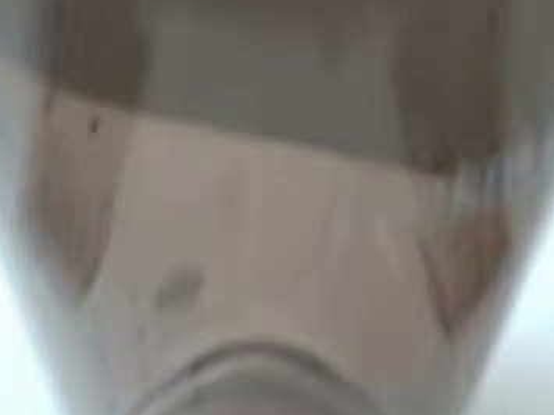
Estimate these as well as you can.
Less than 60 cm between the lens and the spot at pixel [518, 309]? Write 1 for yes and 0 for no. 1
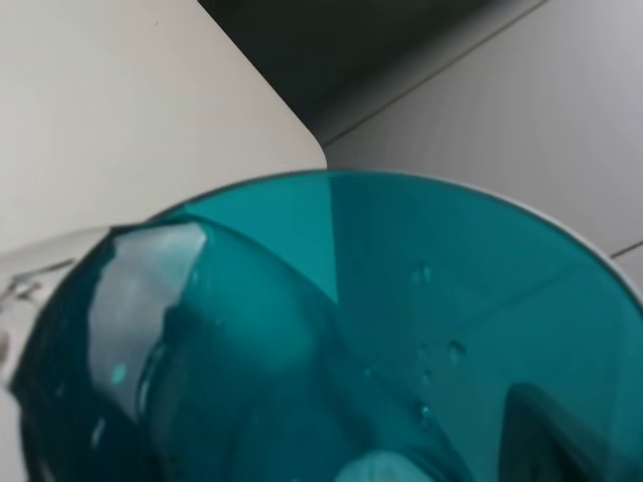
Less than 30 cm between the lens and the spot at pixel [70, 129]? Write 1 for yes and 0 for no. 0
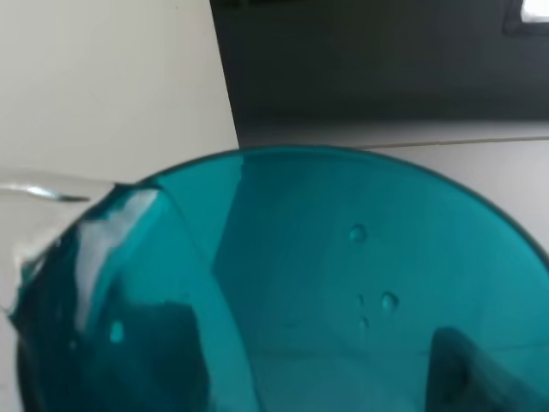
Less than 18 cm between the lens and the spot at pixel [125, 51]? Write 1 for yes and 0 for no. 0
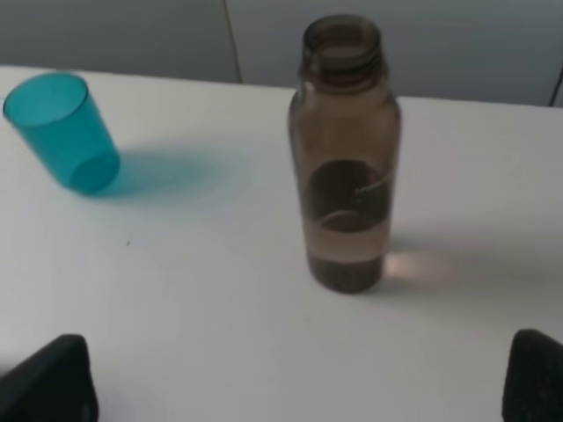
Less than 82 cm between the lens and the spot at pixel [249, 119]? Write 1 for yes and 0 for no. 1
